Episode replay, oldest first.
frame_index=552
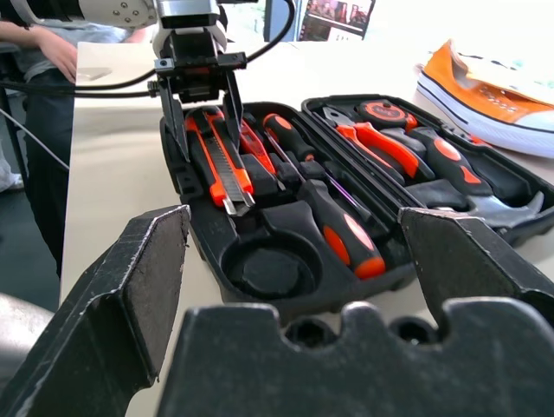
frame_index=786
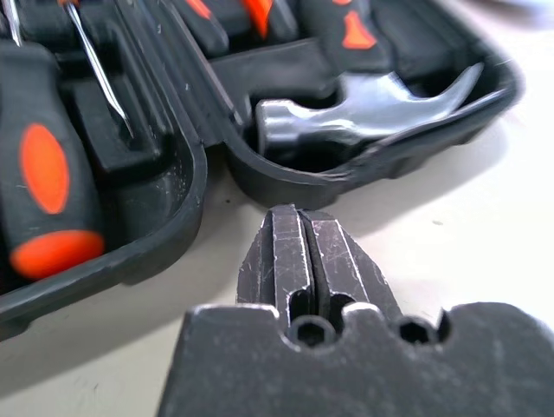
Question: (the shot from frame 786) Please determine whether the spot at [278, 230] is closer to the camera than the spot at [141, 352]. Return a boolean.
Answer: true

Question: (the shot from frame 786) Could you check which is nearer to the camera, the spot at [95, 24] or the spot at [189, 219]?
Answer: spot at [189, 219]

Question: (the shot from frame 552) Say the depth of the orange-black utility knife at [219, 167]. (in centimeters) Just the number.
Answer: 24.5

